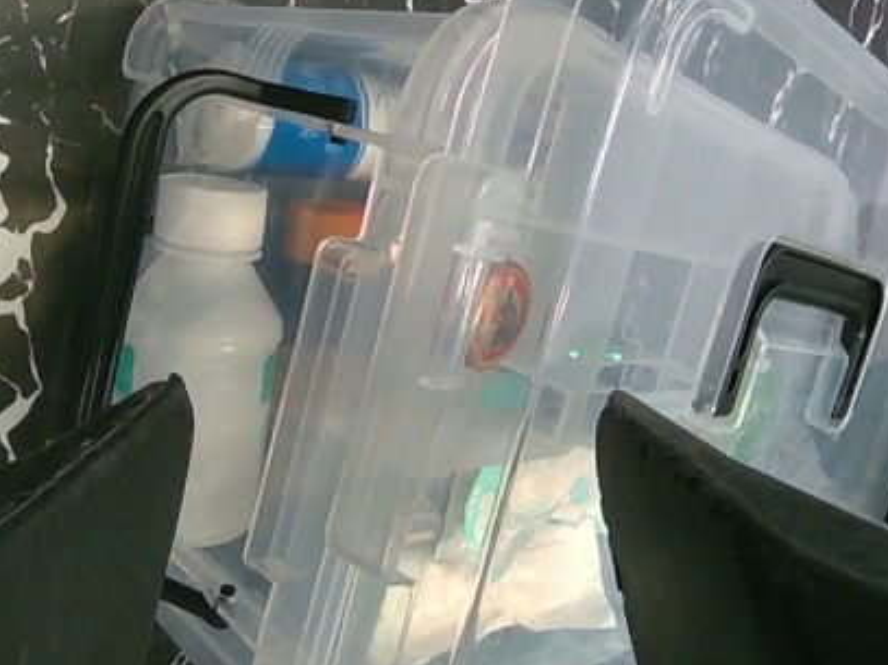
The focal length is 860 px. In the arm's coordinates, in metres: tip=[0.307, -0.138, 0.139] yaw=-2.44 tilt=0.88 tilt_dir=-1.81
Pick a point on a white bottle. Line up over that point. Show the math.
White bottle: pixel (206, 323)
Where the gripper would land: (386, 400)
Error right in the picture: about 0.014 m, after correcting for the viewing angle (in raw pixels, the point is left of the landing spot)
Error up in the picture: about -0.017 m, after correcting for the viewing angle (in raw pixels, the point is above the landing spot)
Picture right, in the arm's axes = (cos(yaw), sin(yaw)) = (cos(-2.44), sin(-2.44)) = (-0.764, -0.645)
Picture up, in the arm's axes = (-sin(yaw), cos(yaw)) = (0.645, -0.764)
Move = error right * picture right + error up * picture up = 0.014 * (-0.764, -0.645) + (-0.017) * (0.645, -0.764) = (-0.022, 0.004) m
New position = tip + move = (0.307, -0.138) + (-0.022, 0.004) = (0.285, -0.134) m
Length of the move = sqrt((-0.022)^2 + 0.004^2) = 0.022 m
Lined up before the move (within 0.02 m)? 0.022 >= 0.02, so no
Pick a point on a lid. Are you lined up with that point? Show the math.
Lid: pixel (206, 214)
Where the gripper would land: (386, 400)
Error right in the picture: about 0.021 m, after correcting for the viewing angle (in raw pixels, the point is left of the landing spot)
Error up in the picture: about 0.009 m
Picture right, in the arm's axes = (cos(yaw), sin(yaw)) = (cos(-2.44), sin(-2.44)) = (-0.764, -0.645)
Picture up, in the arm's axes = (-sin(yaw), cos(yaw)) = (0.645, -0.764)
Move = error right * picture right + error up * picture up = 0.021 * (-0.764, -0.645) + 0.009 * (0.645, -0.764) = (-0.010, -0.020) m
New position = tip + move = (0.307, -0.138) + (-0.010, -0.020) = (0.297, -0.158) m
Length of the move = sqrt((-0.010)^2 + (-0.020)^2) = 0.022 m
Lined up (within 0.02 m)? 0.022 >= 0.02, so no
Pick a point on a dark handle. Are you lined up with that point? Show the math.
Dark handle: pixel (797, 275)
Where the gripper would land: (386, 400)
Error right in the picture: about 0.163 m
Error up in the picture: about -0.020 m, after correcting for the viewing angle (in raw pixels, the point is above the landing spot)
Picture right, in the arm's axes = (cos(yaw), sin(yaw)) = (cos(-2.44), sin(-2.44)) = (-0.764, -0.645)
Picture up, in the arm's axes = (-sin(yaw), cos(yaw)) = (0.645, -0.764)
Move = error right * picture right + error up * picture up = 0.163 * (-0.764, -0.645) + (-0.020) * (0.645, -0.764) = (-0.137, -0.090) m
New position = tip + move = (0.307, -0.138) + (-0.137, -0.090) = (0.170, -0.228) m
Length of the move = sqrt((-0.137)^2 + (-0.090)^2) = 0.164 m
Lined up (within 0.02 m)? 0.164 >= 0.02, so no
